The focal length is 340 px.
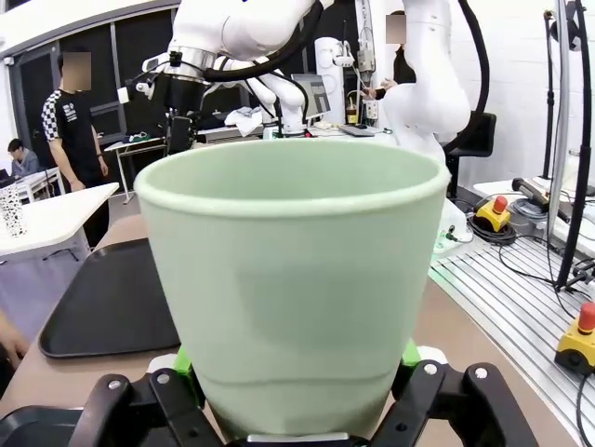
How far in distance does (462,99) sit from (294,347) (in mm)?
713

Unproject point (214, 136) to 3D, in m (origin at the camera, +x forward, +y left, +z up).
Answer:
(3.449, 0.891, 0.995)

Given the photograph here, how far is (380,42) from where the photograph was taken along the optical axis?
4.07 m

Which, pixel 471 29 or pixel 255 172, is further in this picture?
pixel 471 29

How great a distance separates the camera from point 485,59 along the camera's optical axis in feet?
1.94

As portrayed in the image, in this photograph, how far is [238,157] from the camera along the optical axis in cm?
12.1

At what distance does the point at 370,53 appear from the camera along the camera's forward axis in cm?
421.4

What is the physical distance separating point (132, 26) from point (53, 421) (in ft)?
16.02

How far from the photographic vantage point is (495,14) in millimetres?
2152

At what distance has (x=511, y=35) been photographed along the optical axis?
2077mm

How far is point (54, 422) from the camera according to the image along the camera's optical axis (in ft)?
0.80

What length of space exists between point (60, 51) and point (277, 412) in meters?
5.37

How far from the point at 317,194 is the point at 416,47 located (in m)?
0.68

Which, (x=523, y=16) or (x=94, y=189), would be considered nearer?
(x=94, y=189)

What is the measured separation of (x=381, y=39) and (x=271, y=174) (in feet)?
15.86

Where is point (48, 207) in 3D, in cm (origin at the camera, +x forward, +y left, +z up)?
(107.3, 98.1, 8.7)

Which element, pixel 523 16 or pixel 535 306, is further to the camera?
pixel 523 16

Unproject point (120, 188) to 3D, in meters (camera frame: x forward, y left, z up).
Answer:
(4.258, 2.481, 0.571)

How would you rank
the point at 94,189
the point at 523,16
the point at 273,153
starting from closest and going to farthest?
the point at 273,153
the point at 94,189
the point at 523,16

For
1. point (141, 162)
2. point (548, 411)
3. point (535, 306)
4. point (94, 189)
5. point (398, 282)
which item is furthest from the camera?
point (141, 162)

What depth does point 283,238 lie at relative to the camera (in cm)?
5.8

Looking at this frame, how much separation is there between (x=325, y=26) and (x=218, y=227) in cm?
487.6

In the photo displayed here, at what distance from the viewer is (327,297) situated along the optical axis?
2.56 inches
